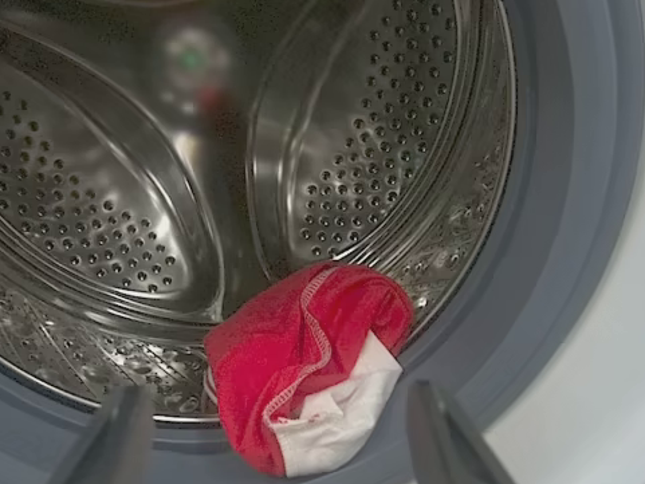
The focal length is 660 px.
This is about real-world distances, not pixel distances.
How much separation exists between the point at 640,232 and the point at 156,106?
0.407 m

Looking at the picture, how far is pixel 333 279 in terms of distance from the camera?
36.1cm

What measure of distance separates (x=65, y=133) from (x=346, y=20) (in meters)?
0.247

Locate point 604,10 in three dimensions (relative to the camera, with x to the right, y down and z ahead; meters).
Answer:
(0.093, -0.076, 0.227)

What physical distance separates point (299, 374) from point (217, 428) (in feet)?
0.194

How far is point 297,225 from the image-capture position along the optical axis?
1.944 feet

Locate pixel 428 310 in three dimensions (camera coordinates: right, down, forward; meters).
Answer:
(0.056, 0.037, 0.349)

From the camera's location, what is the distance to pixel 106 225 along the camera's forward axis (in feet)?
1.887

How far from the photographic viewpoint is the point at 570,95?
0.242 m

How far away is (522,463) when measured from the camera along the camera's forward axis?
315 mm

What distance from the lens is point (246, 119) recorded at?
0.571 meters

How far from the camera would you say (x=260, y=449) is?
299 mm

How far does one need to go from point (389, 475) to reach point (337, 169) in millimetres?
314

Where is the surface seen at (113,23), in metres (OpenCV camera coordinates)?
(-0.164, -0.171, 0.513)

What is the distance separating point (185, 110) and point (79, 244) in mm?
152

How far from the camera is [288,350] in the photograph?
33.4cm

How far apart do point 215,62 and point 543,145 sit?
348 mm

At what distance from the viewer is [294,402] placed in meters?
0.310
